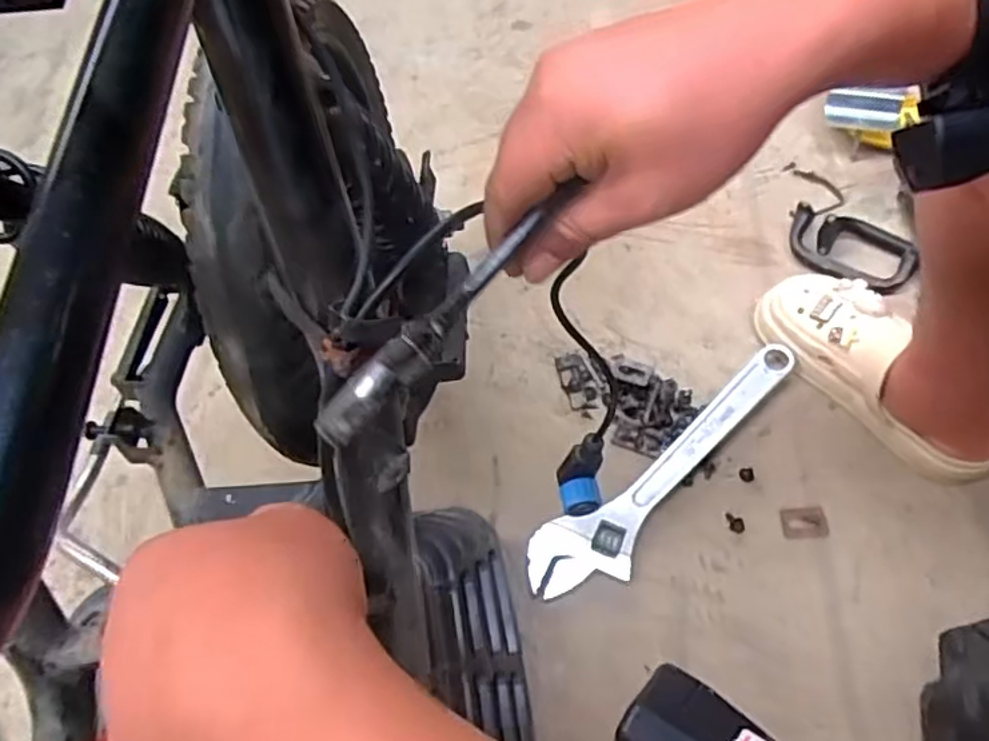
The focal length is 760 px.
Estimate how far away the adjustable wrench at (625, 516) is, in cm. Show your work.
Edges: (527, 578), (795, 363)
Actual size across the line of sight ~ 34.1 cm
Size in pixels = sqrt((795 - 527)**2 + (578 - 363)**2) = 344 px
Distance from the camera = focal length * actual size / size in pixels = 760 * 34.1 / 344 = 75.3 cm
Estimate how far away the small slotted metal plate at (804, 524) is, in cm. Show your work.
Edges: (781, 524), (827, 521)
Actual size across the line of sight ~ 4.5 cm
Size in pixels = sqrt((827 - 781)**2 + (524 - 521)**2) = 46 px
Distance from the camera = focal length * actual size / size in pixels = 760 * 4.5 / 46 = 74.3 cm
